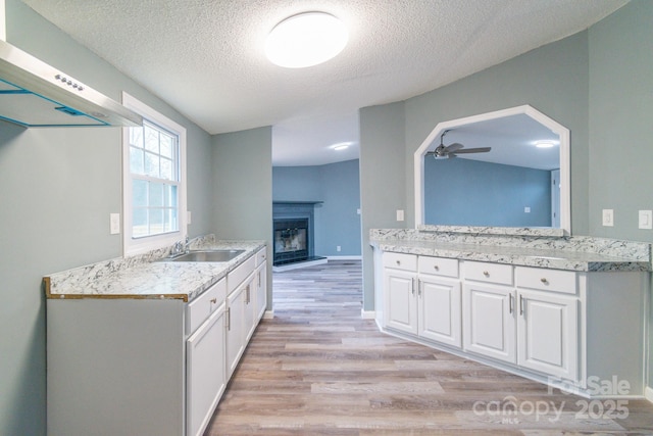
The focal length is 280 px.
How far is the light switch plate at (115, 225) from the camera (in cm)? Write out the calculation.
Edges: (115, 212), (115, 234)
Real size ~ 13.3 cm
Size in the image = 234 - 212 = 22 px
Distance from the camera = focal length * real size / size in the image = 280 * 13.3 / 22 = 169.3 cm
